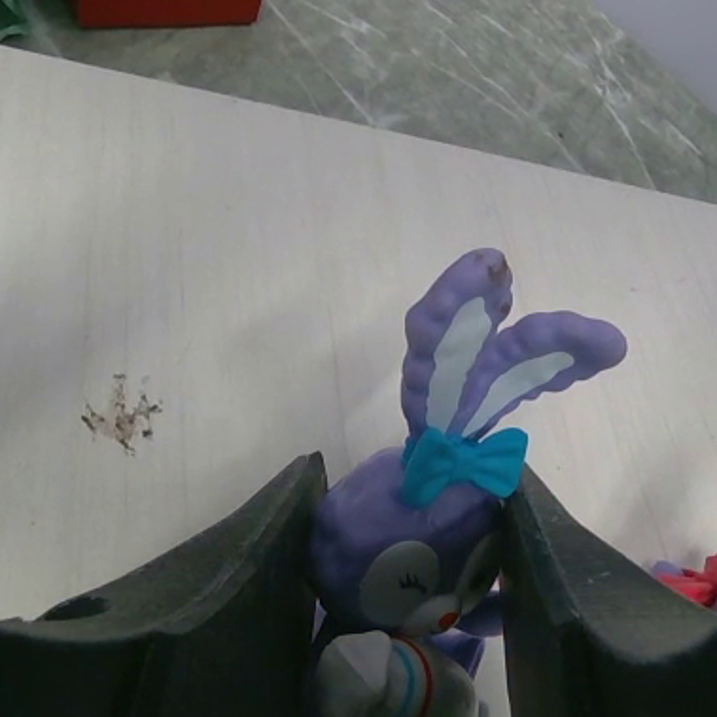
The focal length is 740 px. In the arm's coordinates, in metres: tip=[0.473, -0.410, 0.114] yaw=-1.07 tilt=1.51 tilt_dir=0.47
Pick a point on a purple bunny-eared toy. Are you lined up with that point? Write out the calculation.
Purple bunny-eared toy: pixel (473, 354)
Where the gripper would land if it went straight down: (412, 474)
Offset right in the picture: about -0.008 m (as if seen from straight overhead; perspective puts the point's pixel right of the landing spot)
Offset up in the picture: about -0.004 m
Picture right, in the arm's axes = (cos(yaw), sin(yaw)) = (cos(-1.07), sin(-1.07)) = (0.480, -0.877)
Picture up, in the arm's axes = (-sin(yaw), cos(yaw)) = (0.877, 0.480)
Move = offset right * picture right + offset up * picture up = -0.008 * (0.480, -0.877) + (-0.004) * (0.877, 0.480) = (-0.007, 0.005) m
New position = tip + move = (0.473, -0.410) + (-0.007, 0.005) = (0.466, -0.405) m
Distance to move = sqrt((-0.007)^2 + 0.005^2) = 0.009 m
Lined up (within 0.02 m)? 0.009 < 0.02, so yes
